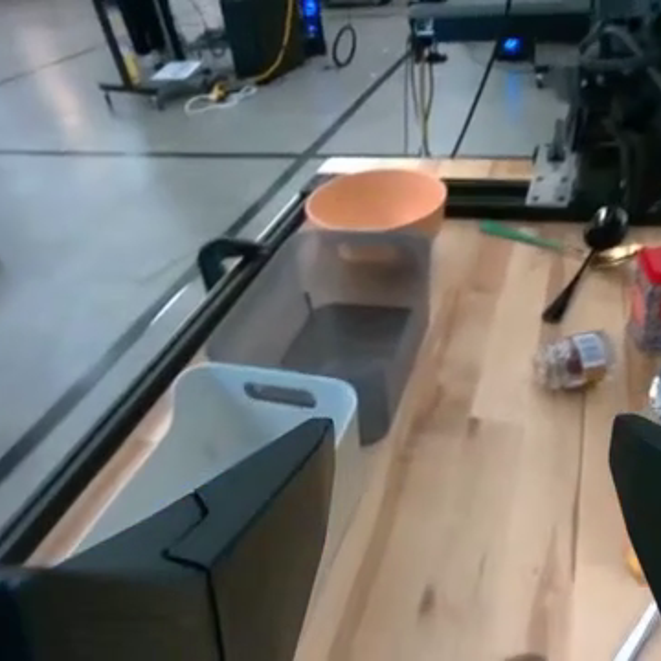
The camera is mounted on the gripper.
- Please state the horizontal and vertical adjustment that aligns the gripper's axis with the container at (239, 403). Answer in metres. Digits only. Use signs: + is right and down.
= -0.142, 0.136
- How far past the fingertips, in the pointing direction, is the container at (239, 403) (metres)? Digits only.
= 0.288
